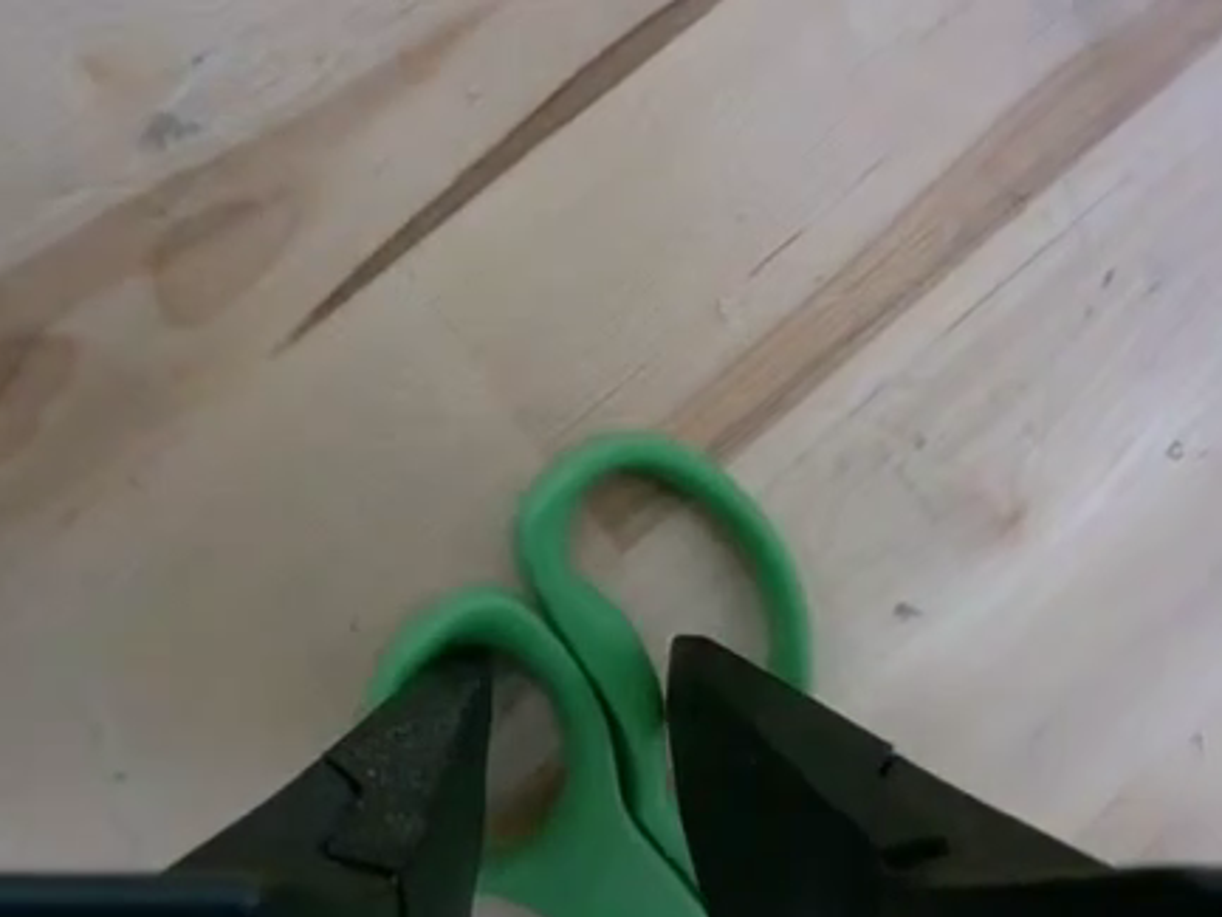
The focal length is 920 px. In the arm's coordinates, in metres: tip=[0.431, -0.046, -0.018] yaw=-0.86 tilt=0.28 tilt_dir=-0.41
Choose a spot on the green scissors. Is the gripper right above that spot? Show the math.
Green scissors: at (594, 870)
Going straight down, the gripper lands at: (578, 676)
Gap right in the picture ≈ 0.003 m
Gap up in the picture ≈ -0.026 m
Picture right, in the arm's axes = (cos(yaw), sin(yaw)) = (cos(-0.86), sin(-0.86)) = (0.652, -0.758)
Picture up, in the arm's axes = (-sin(yaw), cos(yaw)) = (0.758, 0.652)
Move = gap right * picture right + gap up * picture up = 0.003 * (0.652, -0.758) + (-0.026) * (0.758, 0.652) = (-0.018, -0.019) m
Target = tip + move = (0.431, -0.046) + (-0.018, -0.019) = (0.413, -0.065) m
Distance to move = sqrt((-0.018)^2 + (-0.019)^2) = 0.026 m
Lined up (within 0.02 m)? 0.026 >= 0.02, so no
